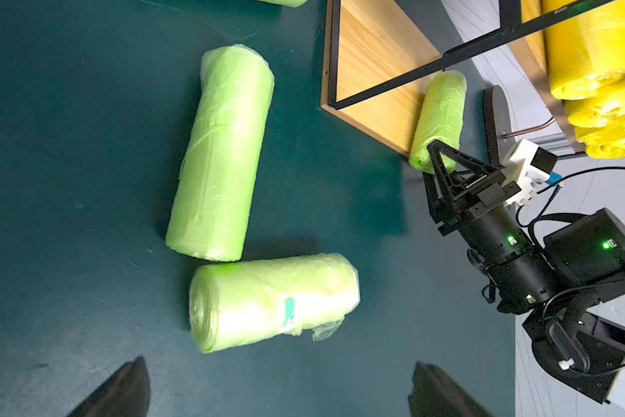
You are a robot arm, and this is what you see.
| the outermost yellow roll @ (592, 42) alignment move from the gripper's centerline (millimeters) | 207 to the right / 86 up |
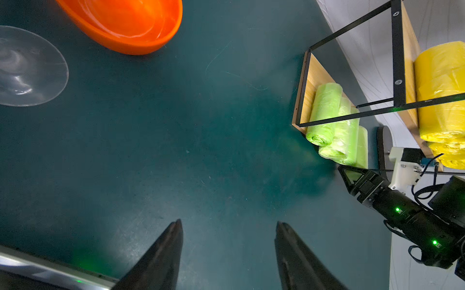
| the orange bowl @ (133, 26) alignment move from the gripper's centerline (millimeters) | 113 to the left / 113 up |
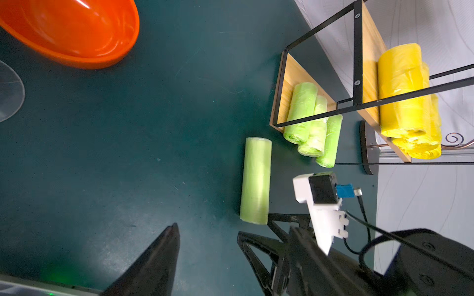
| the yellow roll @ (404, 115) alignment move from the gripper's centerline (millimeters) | 238 to the right / 16 up |
